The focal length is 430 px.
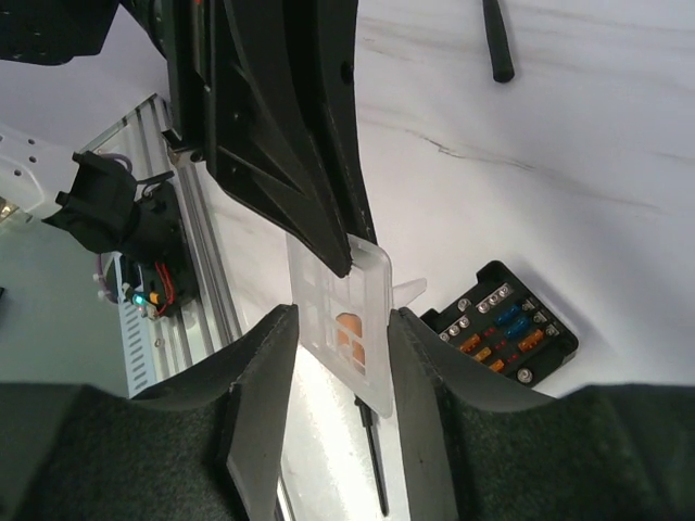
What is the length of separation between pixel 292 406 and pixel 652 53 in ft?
1.50

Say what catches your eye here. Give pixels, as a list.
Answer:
- clear plastic cover (348, 315)

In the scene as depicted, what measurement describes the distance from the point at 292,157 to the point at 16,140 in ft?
1.17

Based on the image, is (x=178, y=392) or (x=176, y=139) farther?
(x=176, y=139)

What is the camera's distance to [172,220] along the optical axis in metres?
0.55

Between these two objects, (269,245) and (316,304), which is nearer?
(316,304)

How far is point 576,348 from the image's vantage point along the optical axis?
0.29 m

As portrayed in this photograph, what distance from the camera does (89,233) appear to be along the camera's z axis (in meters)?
0.45

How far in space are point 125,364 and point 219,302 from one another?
0.478ft

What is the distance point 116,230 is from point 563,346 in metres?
0.44

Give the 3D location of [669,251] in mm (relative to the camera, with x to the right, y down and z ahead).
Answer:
(239, -9, 316)

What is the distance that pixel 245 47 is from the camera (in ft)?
0.48

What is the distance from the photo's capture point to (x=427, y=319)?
0.34 meters

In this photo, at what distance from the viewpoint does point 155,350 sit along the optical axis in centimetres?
49.4

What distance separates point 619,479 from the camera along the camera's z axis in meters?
0.03

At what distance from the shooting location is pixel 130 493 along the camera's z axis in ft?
0.14

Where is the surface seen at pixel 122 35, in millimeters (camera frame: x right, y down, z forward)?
(-352, -352, 650)

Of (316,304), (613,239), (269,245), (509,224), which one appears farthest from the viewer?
(269,245)
